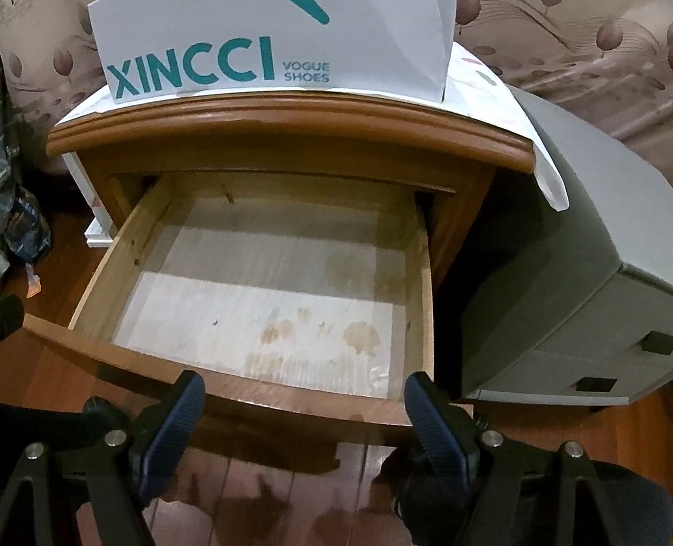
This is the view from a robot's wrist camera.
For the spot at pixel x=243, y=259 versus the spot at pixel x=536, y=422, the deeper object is the spot at pixel x=536, y=422.
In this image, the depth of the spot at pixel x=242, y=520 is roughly 15 inches.
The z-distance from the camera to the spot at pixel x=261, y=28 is 6 inches.
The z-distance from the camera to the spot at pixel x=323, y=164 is 10 inches.
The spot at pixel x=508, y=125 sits 8 inches from the camera.
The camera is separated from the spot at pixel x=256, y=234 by 16 inches.
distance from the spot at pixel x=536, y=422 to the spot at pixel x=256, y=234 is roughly 26 inches
